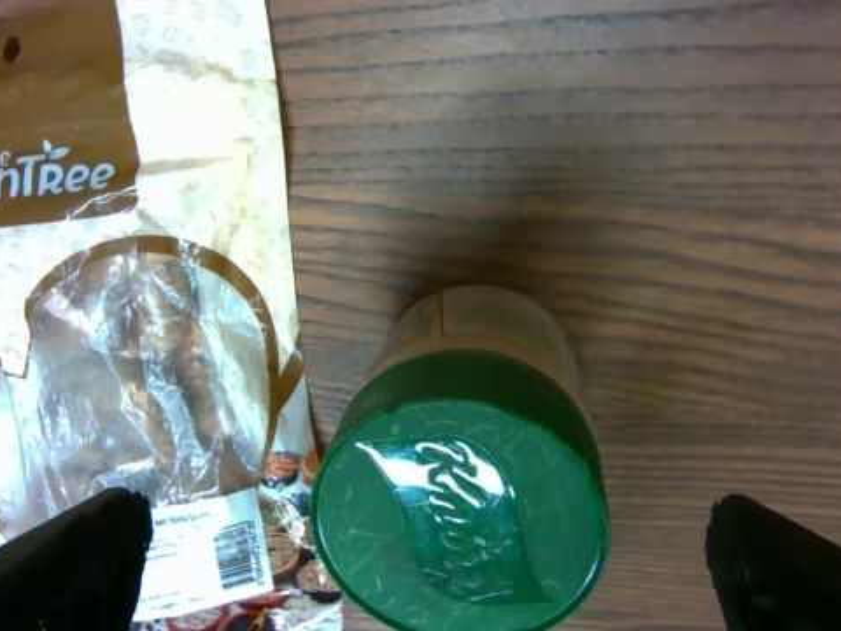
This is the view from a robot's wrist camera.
Query: Would lining up on the barcode label at (235, 542) mean heading right? Answer yes or no.
Result: No
Query: To get the barcode label at (235, 542) straight ahead of the gripper, up or down in its camera view?
Result: down
Query: Approach-axis distance from fingertips to the green-lidded jar, please. I need it in metres. Number only.
Result: 0.018
Query: How far am I from the beige PanTree pouch, measured at the fingertips (metres)? Number only.
Result: 0.146
Query: Tell me the sideways offset of the green-lidded jar relative to the end effector. I need it in metres.
Result: right 0.005
